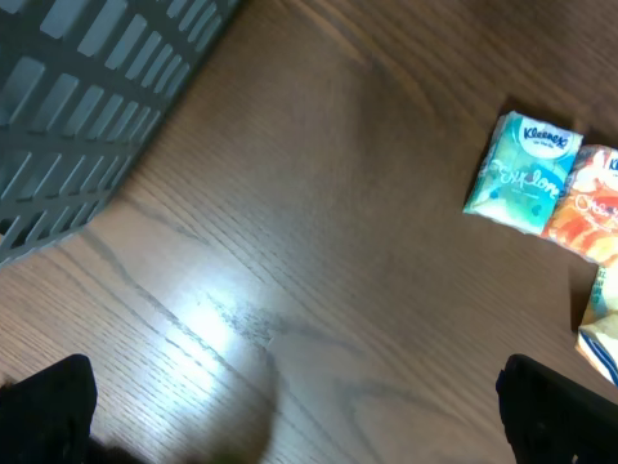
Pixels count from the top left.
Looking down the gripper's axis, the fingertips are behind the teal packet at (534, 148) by 21 centimetres.
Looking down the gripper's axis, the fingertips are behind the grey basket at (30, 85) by 9 centimetres.
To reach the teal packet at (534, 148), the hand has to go right.
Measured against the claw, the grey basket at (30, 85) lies left.
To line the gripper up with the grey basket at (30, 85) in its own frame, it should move 10 centimetres to the left and 5 centimetres up.
